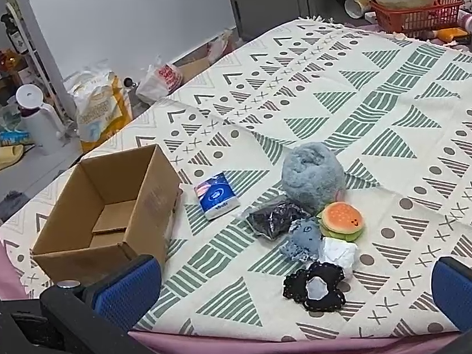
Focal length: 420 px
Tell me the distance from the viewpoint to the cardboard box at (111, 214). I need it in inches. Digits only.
25.0
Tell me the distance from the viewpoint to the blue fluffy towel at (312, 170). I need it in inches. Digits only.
20.9
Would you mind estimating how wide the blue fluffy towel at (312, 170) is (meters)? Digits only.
0.078
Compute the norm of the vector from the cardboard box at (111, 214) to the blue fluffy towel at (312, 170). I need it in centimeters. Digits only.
34.3
